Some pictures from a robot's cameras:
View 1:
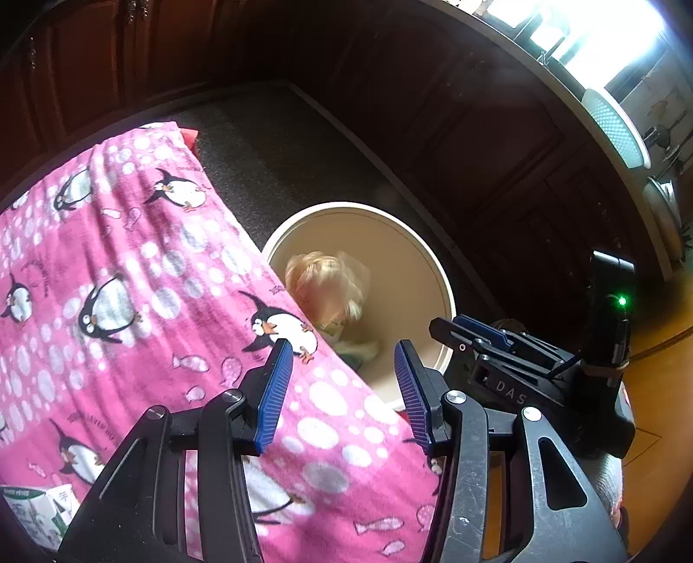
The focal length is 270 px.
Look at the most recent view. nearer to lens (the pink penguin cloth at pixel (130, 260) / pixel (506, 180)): the pink penguin cloth at pixel (130, 260)
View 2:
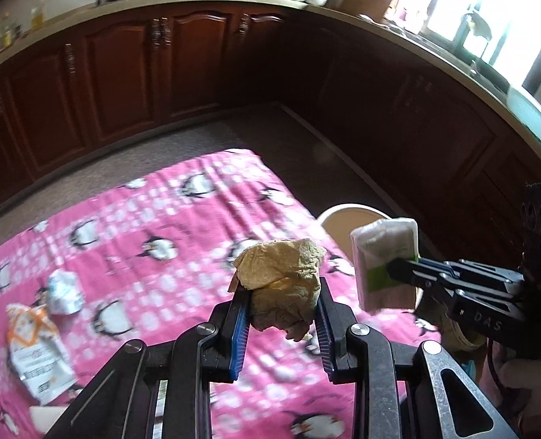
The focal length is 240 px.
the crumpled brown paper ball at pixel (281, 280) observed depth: 0.102 m
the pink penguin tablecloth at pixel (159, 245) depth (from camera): 0.292 m
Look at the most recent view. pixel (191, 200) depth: 0.343 m
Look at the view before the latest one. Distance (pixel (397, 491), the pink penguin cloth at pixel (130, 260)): 0.230 m
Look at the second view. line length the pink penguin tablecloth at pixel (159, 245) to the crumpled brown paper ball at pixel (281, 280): 0.242 m
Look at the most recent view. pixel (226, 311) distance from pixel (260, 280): 0.020 m
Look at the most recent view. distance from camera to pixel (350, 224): 0.539 m
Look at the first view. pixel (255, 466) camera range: 0.120 m
